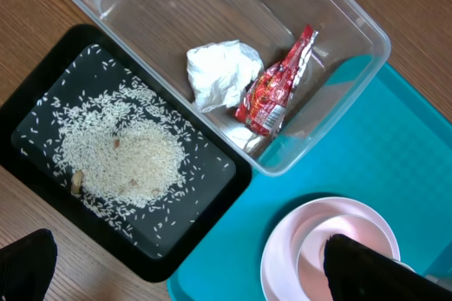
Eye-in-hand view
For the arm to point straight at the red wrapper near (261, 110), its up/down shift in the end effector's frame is 4 cm down.
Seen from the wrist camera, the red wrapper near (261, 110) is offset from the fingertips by 8 cm right.
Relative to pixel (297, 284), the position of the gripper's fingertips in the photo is higher.
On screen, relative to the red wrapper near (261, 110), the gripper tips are lower.
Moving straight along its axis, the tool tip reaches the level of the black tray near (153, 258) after 19 cm.
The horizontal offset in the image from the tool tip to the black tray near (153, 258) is 5 cm left.
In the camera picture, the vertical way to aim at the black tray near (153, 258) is down.
